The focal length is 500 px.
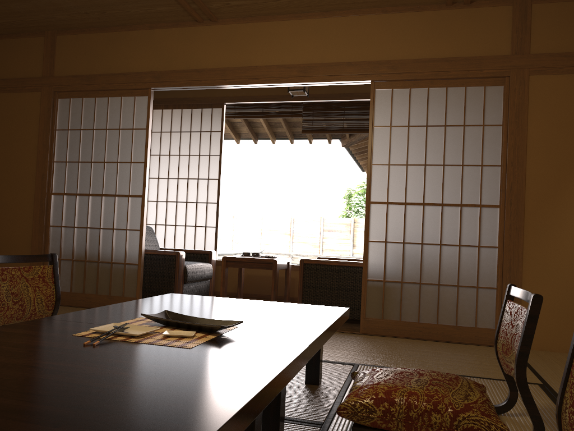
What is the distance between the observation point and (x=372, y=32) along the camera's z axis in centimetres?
384

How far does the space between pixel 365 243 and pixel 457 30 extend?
172 cm

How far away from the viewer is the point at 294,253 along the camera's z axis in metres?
11.2

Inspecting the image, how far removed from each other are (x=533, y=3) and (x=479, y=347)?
97.3 inches

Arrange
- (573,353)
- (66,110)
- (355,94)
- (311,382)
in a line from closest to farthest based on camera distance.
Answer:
(573,353) → (311,382) → (355,94) → (66,110)

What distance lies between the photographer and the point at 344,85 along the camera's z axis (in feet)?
18.3

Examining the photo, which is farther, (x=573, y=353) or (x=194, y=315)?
(x=194, y=315)

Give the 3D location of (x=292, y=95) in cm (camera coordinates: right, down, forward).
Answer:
(5, -127, 484)

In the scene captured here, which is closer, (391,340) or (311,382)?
(311,382)

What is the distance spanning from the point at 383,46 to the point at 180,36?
1.73 meters

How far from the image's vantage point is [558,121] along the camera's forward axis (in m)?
3.49

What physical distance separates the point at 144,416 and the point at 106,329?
80 cm

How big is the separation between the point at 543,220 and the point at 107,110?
3.67 meters

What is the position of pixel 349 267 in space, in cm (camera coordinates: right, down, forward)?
(52, 36, 416)

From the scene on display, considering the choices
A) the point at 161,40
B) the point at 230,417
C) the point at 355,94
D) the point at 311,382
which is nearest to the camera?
the point at 230,417

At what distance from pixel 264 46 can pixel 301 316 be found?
8.80 feet

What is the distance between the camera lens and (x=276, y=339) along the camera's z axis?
1.63 metres

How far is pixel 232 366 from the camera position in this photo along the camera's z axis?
1.26m

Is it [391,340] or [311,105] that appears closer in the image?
[391,340]

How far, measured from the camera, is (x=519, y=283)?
350cm

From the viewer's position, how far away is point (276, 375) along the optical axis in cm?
119

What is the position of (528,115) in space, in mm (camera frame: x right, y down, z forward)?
(1720, -782, 3535)

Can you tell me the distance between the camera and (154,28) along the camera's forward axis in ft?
14.2
